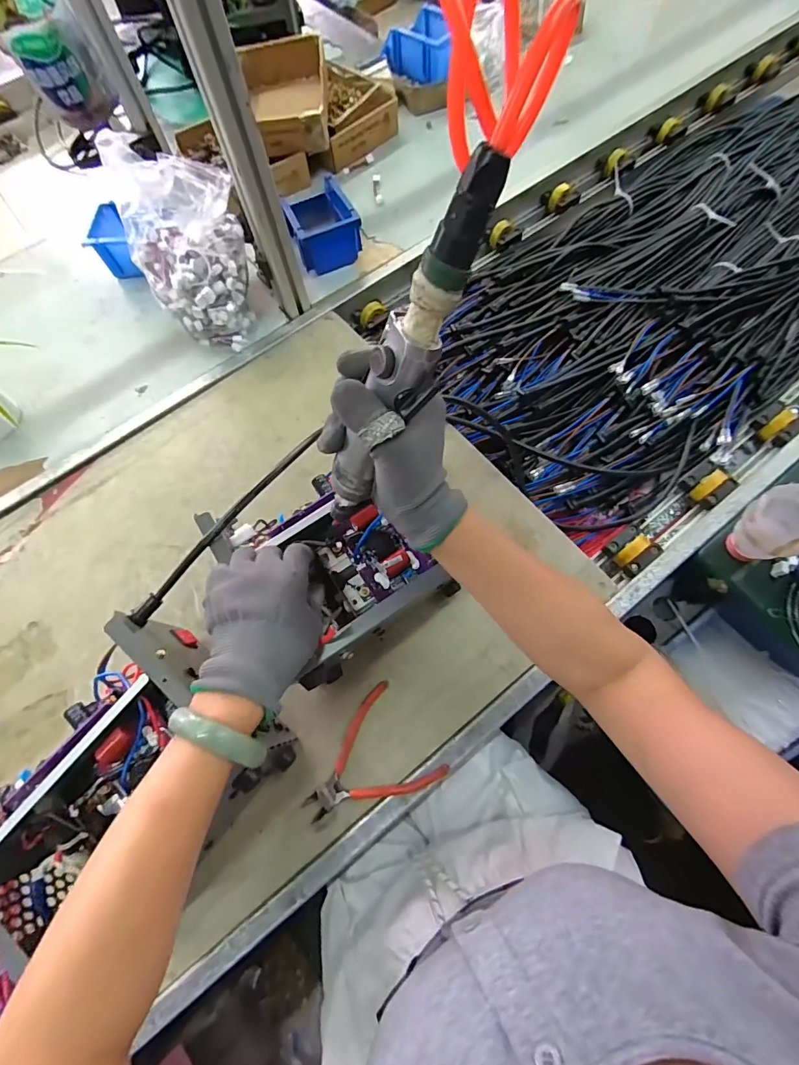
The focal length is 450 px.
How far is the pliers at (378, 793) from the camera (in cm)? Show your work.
Edges: (386, 682), (313, 822)
Physical size parallel to the image plane ≈ 16.8 cm
Size in the image = √((386 − 313)² + (822 − 682)²) = 158 px
Depth = focal length × physical size ÷ size in the image = 450 × 16.8 ÷ 158 = 47.8 cm
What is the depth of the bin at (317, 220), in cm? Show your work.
Edges: (323, 180), (356, 259)
Physical size parallel to the image plane ≈ 14.1 cm
Size in the image = √((356 − 323)² + (259 − 180)²) = 86 px
Depth = focal length × physical size ÷ size in the image = 450 × 14.1 ÷ 86 = 73.8 cm
